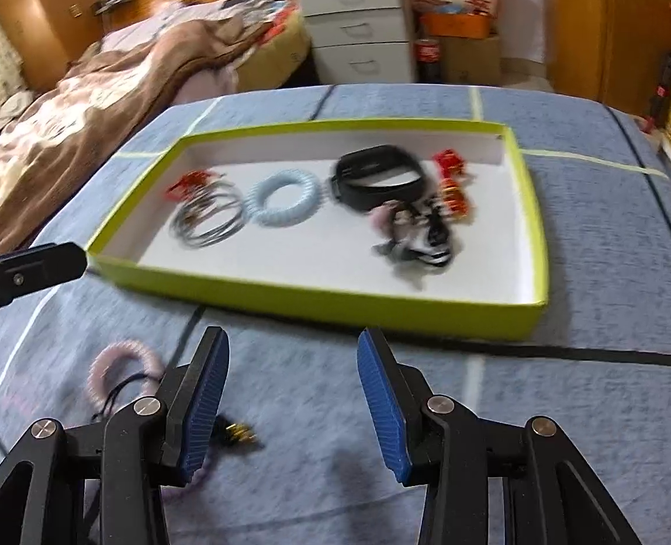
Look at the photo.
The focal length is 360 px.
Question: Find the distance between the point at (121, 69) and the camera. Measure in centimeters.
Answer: 110.9 cm.

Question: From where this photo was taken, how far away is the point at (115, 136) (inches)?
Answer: Around 23.8 in.

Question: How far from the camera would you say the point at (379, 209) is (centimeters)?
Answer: I'd say 21.1 cm.

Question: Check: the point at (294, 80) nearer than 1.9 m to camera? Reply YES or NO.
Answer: YES

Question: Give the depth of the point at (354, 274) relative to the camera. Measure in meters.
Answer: Close to 0.202 m.

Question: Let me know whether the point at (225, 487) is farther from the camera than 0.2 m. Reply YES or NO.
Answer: NO

